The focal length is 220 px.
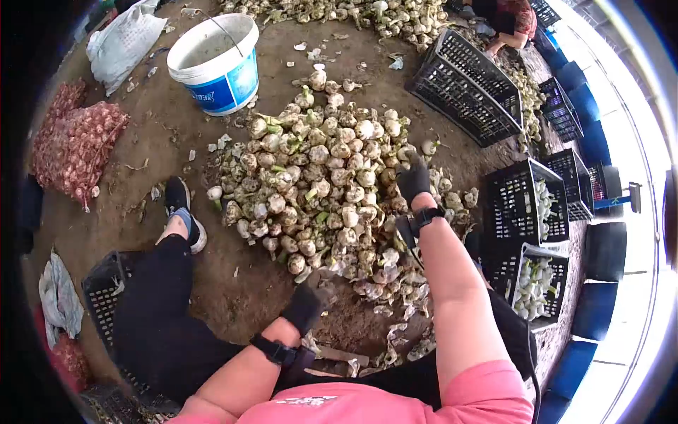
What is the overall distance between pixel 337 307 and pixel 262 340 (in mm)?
338

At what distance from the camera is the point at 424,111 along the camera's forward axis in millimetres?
702

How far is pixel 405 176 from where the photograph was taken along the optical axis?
1.471 feet

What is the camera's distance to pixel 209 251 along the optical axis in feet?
1.694

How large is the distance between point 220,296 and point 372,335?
1.547ft

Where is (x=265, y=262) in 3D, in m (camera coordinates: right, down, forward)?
(-0.231, 0.120, 0.562)

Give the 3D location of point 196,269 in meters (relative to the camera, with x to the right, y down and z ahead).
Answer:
(-0.440, 0.144, 0.502)

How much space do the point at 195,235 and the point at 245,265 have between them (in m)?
0.166

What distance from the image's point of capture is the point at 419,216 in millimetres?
394

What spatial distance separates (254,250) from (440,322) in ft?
1.600

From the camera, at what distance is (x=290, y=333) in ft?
0.963

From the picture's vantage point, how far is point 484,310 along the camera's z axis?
0.240 meters

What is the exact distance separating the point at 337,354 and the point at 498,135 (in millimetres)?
993

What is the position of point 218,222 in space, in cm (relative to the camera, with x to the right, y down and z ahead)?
(-36.8, 1.1, 53.2)

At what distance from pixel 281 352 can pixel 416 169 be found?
1.396 ft

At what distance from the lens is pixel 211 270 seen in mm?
516

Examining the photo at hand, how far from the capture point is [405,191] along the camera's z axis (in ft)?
1.472

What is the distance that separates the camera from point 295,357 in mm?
300
